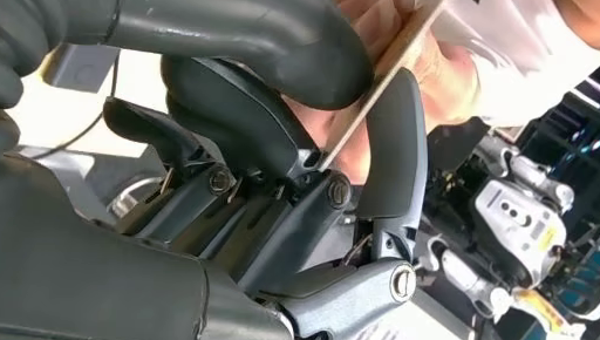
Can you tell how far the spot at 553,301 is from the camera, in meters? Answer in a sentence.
The spot at 553,301 lies at roughly 1.831 m from the camera.

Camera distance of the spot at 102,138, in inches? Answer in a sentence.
From where the picture was taken, the spot at 102,138 is about 22.1 in away.

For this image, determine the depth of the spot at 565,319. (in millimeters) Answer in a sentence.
Looking through the camera, the spot at 565,319 is about 1791 mm away.

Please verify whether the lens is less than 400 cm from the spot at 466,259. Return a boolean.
True

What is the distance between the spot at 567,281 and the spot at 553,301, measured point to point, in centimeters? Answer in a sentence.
The distance of the spot at 567,281 from the spot at 553,301 is about 9.4 cm.

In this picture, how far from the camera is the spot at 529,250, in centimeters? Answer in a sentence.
Along the camera's viewing axis, the spot at 529,250 is 177.6 cm out.

